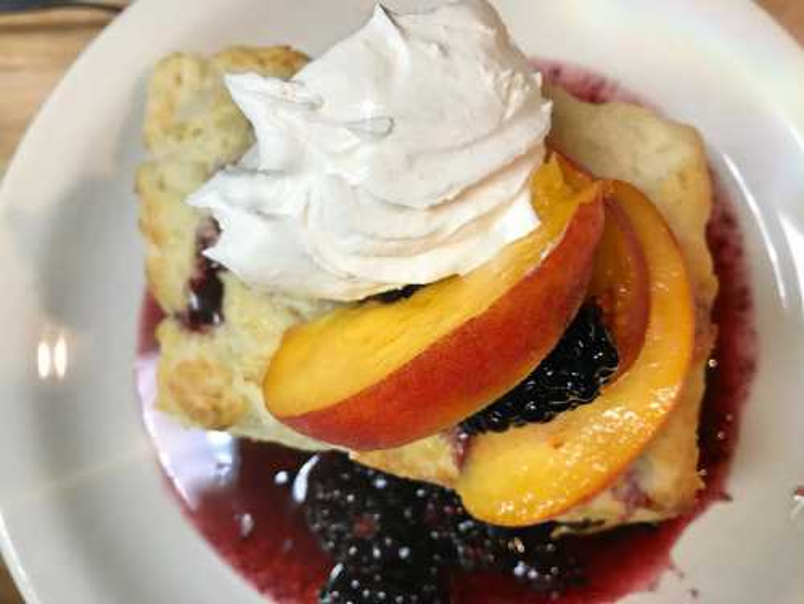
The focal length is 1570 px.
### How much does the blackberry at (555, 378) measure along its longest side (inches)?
~1.1 inches.

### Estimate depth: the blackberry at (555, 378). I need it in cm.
~25.2 centimetres.

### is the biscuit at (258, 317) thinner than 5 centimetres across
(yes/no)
No.

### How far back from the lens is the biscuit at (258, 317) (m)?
~0.278 metres.

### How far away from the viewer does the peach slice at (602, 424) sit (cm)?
~26.4 centimetres.

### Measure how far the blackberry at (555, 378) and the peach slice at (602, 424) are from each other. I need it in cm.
~1.7 centimetres.

